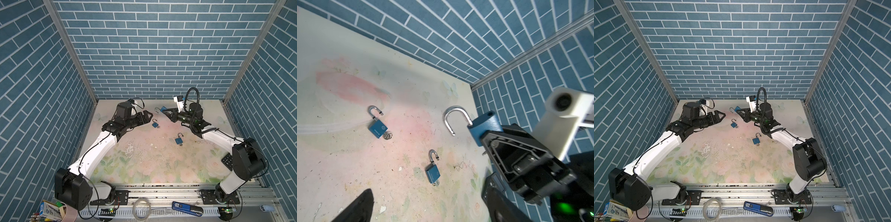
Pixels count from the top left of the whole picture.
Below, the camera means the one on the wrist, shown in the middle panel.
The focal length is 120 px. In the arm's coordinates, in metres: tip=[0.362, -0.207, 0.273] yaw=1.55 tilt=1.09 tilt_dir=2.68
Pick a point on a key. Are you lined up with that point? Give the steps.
Key: at (388, 136)
Spot straight below the gripper: (352, 191)
Error right in the picture ≈ 0.056 m
Error up in the picture ≈ 0.126 m
Picture right, in the arm's axes = (cos(yaw), sin(yaw)) = (cos(1.55), sin(1.55)) = (0.021, 1.000)
Picture up, in the arm's axes = (-sin(yaw), cos(yaw)) = (-1.000, 0.021)
Move = error right · picture right + error up · picture up = 0.056 · (0.021, 1.000) + 0.126 · (-1.000, 0.021) = (-0.125, 0.059) m
Target = tip + move = (0.362, -0.207) + (-0.125, 0.059) = (0.237, -0.148) m
Distance to move = √((-0.125)² + 0.059²) = 0.138 m
Lined up (within 0.02 m)? 0.138 ≥ 0.02, so no
